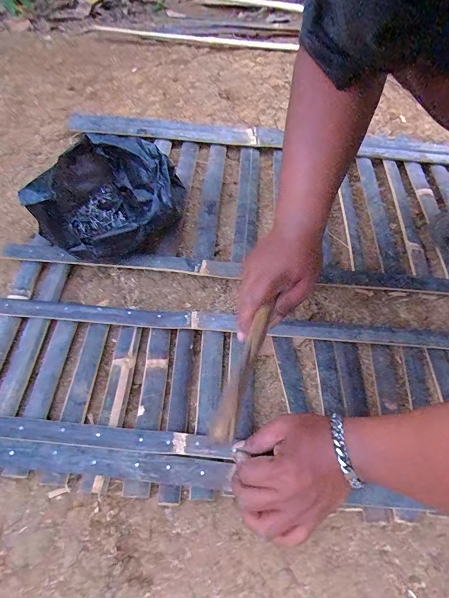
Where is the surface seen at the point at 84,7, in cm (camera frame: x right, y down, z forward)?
(-44.2, -91.8, 104.6)

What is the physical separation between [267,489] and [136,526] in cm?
15.1

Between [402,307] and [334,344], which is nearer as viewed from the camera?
[334,344]

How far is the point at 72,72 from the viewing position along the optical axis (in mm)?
787

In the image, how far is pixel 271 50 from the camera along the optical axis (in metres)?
0.873

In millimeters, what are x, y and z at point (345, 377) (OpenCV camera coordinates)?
(158, 102, 435)

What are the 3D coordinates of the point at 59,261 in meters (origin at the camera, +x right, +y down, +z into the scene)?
(-0.247, -0.056, 0.499)

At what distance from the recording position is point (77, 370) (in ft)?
1.370

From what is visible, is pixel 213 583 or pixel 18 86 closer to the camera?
pixel 213 583

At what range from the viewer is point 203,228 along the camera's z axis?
1.842ft

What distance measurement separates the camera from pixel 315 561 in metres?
0.338

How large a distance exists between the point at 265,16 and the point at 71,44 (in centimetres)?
60.9

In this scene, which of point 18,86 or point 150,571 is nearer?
point 150,571

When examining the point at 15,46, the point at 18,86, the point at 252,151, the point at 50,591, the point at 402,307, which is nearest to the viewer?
the point at 50,591

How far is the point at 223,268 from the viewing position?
0.493 meters

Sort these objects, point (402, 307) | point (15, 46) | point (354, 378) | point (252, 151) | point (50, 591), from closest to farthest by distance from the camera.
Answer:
point (50, 591) → point (354, 378) → point (402, 307) → point (252, 151) → point (15, 46)

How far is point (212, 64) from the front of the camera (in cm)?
83.6

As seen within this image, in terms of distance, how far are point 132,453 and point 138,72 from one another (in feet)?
2.757

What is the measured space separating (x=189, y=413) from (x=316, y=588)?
212mm

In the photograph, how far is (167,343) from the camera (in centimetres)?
44.3

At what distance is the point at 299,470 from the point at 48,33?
1192 mm

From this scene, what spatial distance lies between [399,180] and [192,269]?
0.439 metres

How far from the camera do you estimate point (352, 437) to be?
12.30 inches
